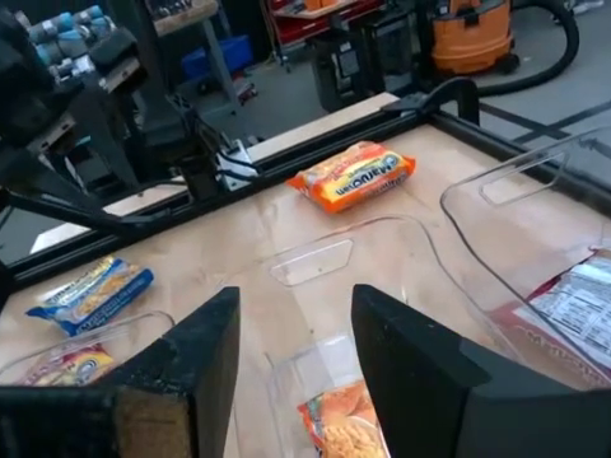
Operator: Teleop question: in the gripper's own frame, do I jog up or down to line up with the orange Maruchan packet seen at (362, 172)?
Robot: It's down.
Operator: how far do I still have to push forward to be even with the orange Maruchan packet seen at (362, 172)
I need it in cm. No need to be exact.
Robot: Something like 42 centimeters.
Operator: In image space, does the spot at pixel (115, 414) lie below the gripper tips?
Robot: Yes.
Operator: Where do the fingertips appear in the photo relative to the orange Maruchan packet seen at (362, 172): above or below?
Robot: In the photo, the fingertips are below the orange Maruchan packet seen at (362, 172).
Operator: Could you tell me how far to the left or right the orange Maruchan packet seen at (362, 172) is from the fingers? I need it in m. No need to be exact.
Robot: Maybe 0.12 meters right.
